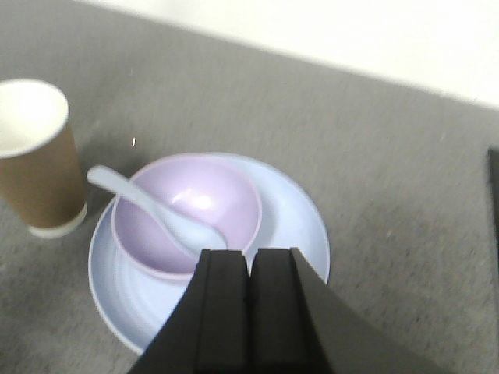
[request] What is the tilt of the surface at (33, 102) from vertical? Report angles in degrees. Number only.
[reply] 16
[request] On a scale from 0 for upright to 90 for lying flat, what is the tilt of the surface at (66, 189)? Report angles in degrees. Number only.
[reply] 4
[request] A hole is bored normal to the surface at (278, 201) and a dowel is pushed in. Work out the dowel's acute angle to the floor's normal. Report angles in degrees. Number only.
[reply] 28
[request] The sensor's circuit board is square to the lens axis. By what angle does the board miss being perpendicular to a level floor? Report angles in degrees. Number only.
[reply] 50
